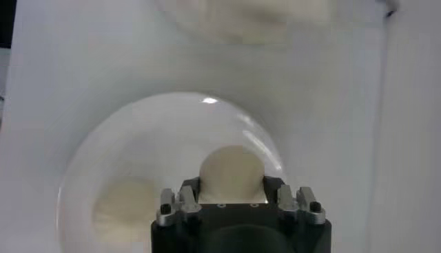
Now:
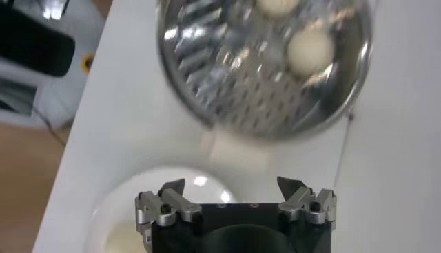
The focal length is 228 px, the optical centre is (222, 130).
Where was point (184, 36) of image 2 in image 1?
out of view
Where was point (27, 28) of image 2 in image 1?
out of view
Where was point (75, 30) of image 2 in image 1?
out of view
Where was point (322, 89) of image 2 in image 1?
out of view
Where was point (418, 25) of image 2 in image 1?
out of view
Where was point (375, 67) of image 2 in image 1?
out of view
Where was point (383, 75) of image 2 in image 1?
out of view
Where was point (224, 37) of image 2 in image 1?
out of view
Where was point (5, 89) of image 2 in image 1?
out of view
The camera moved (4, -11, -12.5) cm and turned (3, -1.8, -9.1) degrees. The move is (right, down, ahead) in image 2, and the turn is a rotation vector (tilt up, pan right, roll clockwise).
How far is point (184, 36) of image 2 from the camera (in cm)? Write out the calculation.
Match in image 1: out of view, so can't triangulate
Depth ≈ 32.3 cm
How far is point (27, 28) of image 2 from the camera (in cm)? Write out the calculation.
Match in image 1: out of view, so can't triangulate
Depth ≈ 78.9 cm
